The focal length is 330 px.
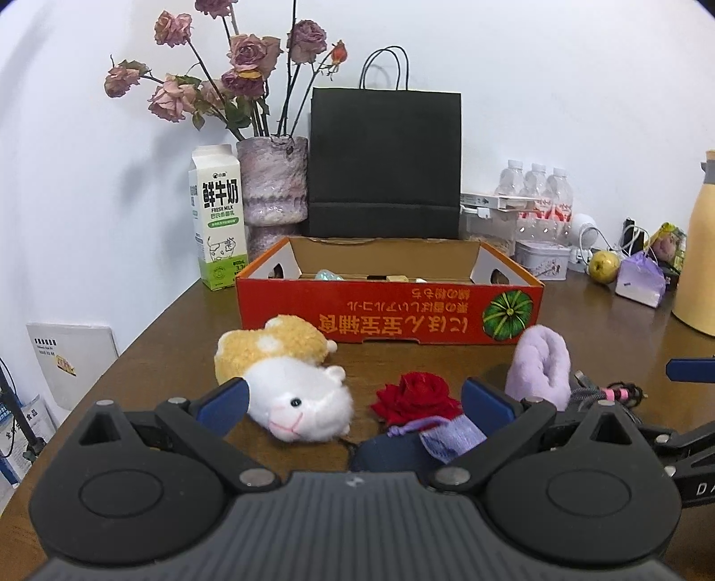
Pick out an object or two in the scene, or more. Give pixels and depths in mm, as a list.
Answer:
- white-and-tan plush hamster (291, 380): 207 mm
- green pumpkin (508, 316): 325 mm
- brown wooden table (179, 321): 397 mm
- white-and-green milk carton (218, 218): 474 mm

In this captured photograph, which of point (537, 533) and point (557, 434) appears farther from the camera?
point (557, 434)

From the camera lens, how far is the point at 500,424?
100 millimetres

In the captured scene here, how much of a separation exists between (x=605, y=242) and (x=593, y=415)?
783 millimetres

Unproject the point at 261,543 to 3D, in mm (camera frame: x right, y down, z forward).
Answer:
(-15, 38, 40)

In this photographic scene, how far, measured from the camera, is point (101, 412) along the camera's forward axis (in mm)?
72

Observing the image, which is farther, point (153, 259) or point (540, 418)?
point (153, 259)

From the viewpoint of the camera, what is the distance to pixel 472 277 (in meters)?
0.534

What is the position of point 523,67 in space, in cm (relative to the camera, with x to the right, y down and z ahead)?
(36.7, -50.7, 53.4)

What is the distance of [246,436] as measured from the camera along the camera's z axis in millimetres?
217

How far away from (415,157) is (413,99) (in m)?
0.101

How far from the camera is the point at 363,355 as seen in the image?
0.326 metres

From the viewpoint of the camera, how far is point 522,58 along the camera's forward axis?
0.526 meters

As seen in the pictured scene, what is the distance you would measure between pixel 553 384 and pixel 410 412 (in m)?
0.099

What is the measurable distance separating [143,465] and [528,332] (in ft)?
0.831

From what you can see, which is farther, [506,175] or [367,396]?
[506,175]

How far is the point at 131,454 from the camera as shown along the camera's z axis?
0.184ft

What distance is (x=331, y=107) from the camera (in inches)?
18.78
